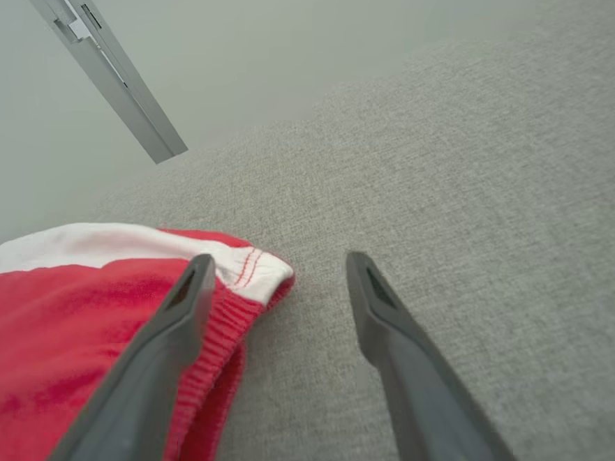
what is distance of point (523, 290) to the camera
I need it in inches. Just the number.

4.6

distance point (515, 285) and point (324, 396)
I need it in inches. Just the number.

2.8

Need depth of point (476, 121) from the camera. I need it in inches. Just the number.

7.2

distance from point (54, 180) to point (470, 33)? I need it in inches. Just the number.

27.9

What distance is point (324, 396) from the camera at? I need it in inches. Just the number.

4.4

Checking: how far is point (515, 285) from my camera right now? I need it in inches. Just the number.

4.7

